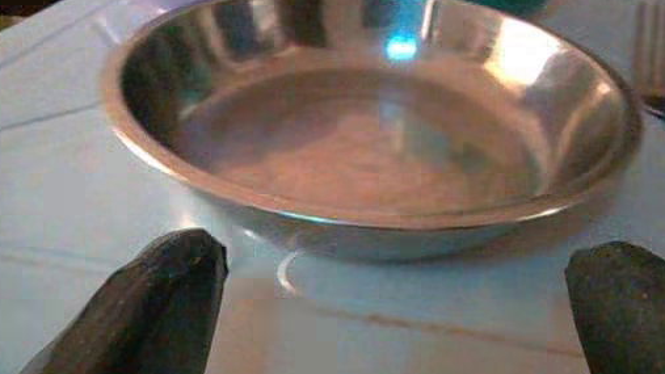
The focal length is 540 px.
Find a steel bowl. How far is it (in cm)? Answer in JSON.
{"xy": [358, 124], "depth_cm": 20.0}
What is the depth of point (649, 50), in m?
0.272
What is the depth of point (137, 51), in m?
0.171
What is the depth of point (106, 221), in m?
0.153
